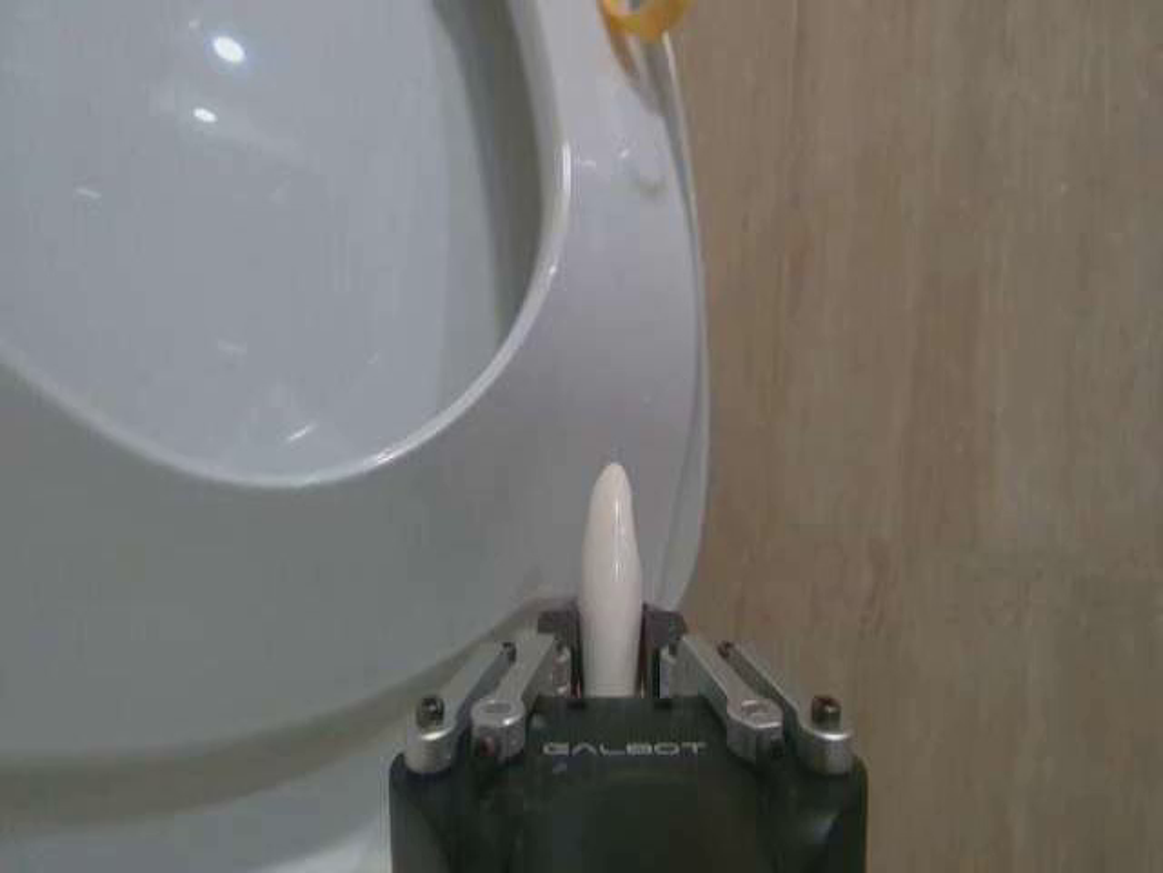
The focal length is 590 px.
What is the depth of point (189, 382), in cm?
20.5
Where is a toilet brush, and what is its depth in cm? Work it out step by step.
Pixel: (609, 568)
Edge pixels: (580, 580), (642, 580)
Apparent span = 642 - 580 = 62 px
Physical span ~ 1.9 cm
Distance = focal length * physical span / apparent span = 590 * 1.9 / 62 = 18.1 cm
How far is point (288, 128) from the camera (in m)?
0.242
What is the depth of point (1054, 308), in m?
0.428
